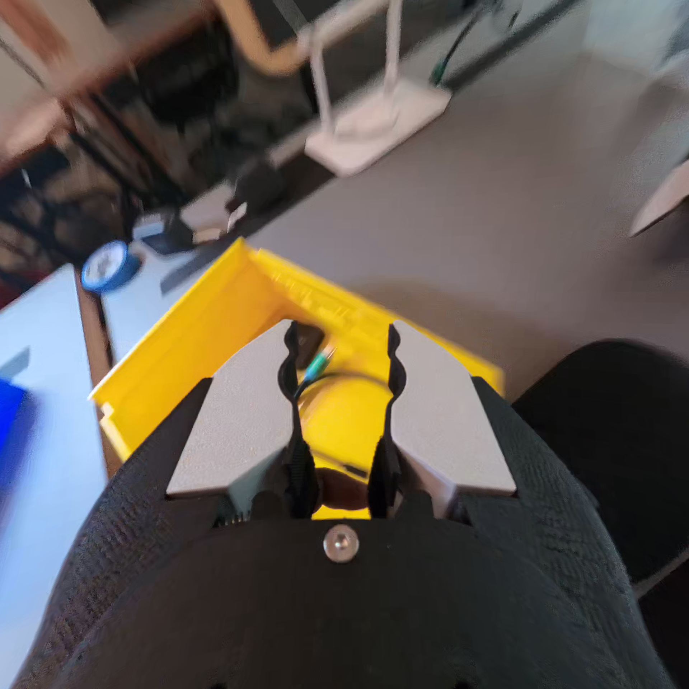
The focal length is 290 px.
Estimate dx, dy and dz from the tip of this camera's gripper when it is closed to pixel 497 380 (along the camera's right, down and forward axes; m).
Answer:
(0.099, 0.033, 0.042)

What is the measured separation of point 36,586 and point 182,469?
39.8cm

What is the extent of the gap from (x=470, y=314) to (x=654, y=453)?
175mm

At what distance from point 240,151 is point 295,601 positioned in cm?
250.7

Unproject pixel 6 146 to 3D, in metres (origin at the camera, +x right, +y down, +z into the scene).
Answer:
(-1.326, -0.776, 1.133)

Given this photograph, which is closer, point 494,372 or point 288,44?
point 494,372

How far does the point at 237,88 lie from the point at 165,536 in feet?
6.277

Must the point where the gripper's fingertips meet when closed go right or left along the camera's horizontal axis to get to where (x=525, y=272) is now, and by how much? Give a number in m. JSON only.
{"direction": "right", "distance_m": 0.198}

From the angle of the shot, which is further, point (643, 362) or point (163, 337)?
point (163, 337)

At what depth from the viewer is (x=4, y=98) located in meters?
2.594

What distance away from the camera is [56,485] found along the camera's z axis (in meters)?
0.325

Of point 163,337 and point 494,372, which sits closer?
point 494,372

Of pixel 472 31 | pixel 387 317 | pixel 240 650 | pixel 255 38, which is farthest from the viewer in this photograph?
pixel 472 31

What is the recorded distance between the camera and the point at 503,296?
0.311 metres

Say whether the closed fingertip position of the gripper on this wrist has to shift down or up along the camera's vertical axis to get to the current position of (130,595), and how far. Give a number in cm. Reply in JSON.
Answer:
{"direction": "down", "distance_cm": 4.8}

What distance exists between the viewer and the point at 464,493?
6.1 cm

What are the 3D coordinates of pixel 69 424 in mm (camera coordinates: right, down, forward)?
(-341, 99, 358)

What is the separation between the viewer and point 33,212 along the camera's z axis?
240.0 cm

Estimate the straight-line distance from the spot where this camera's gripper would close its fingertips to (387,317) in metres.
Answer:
0.083

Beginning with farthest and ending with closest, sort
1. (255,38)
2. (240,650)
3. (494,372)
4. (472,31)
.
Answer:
(472,31)
(255,38)
(494,372)
(240,650)

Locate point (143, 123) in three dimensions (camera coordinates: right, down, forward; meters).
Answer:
(-1.580, -1.732, 2.267)

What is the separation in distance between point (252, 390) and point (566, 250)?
370 millimetres

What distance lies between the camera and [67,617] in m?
0.045

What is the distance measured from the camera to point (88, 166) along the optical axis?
9.011ft

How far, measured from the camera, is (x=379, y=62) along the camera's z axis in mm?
2077

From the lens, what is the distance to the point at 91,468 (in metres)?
0.322

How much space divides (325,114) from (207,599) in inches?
23.98
